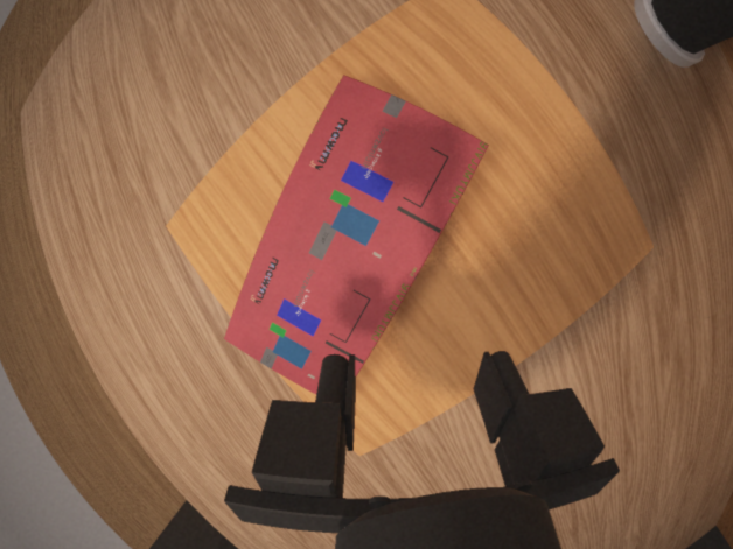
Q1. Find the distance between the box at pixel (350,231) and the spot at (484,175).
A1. 10.6cm.

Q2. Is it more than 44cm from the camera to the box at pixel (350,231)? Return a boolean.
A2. False

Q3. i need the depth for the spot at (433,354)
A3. 24.5cm.

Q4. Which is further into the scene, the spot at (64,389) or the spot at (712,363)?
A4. The spot at (64,389).

